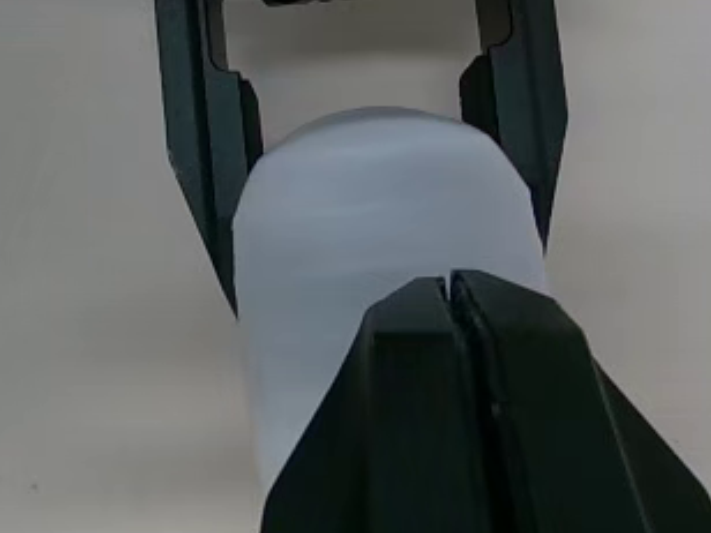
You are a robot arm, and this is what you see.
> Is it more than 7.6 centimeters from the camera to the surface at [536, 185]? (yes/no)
yes
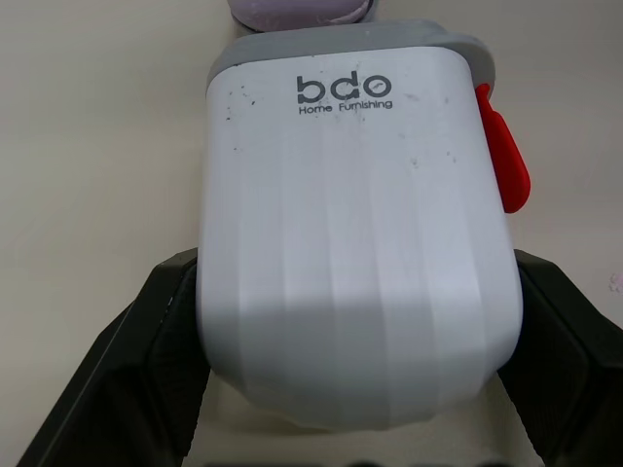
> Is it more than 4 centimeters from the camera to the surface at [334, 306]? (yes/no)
yes
